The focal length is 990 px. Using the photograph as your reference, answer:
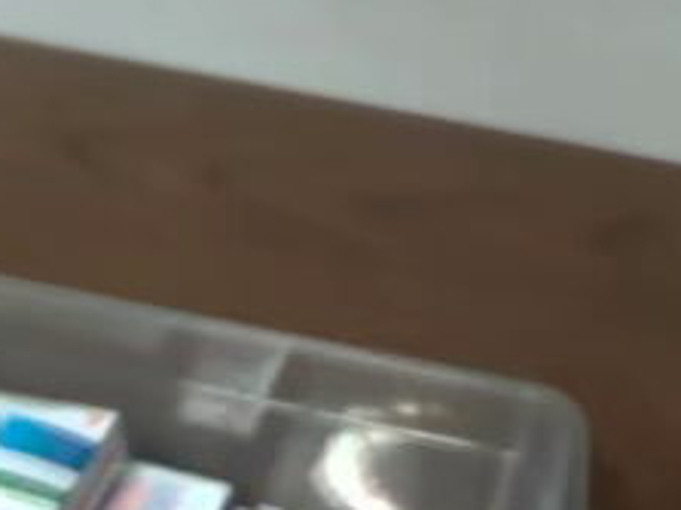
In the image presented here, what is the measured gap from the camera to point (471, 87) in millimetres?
631

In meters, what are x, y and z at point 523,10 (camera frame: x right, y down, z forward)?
(0.112, -0.148, 0.587)

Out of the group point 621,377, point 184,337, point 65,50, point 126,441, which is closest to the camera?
point 184,337

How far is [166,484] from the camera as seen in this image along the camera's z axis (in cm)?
40.1

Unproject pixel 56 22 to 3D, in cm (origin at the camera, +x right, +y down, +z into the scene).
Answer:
(-19.0, -15.8, 69.5)

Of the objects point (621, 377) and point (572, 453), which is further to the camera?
point (621, 377)

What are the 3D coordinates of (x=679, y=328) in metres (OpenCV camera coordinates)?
(0.182, 0.039, 0.514)

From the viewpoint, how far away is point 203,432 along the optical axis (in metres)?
0.408

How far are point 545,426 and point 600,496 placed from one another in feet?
0.347

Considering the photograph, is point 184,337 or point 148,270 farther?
point 148,270

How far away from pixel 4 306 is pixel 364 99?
0.329 meters

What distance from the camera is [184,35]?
671 mm

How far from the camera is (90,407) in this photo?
16.39 inches

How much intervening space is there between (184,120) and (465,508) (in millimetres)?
347

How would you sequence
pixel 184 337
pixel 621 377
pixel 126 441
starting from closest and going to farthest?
pixel 184 337, pixel 126 441, pixel 621 377

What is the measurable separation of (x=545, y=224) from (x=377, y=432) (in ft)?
0.780

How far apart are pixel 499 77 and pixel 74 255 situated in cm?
27.6

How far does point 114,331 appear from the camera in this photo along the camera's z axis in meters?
0.386

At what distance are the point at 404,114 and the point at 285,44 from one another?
0.296 ft

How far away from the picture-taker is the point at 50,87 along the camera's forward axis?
2.205ft

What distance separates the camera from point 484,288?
534 millimetres

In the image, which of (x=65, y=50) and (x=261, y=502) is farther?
(x=65, y=50)

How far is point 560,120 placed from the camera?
0.629 metres
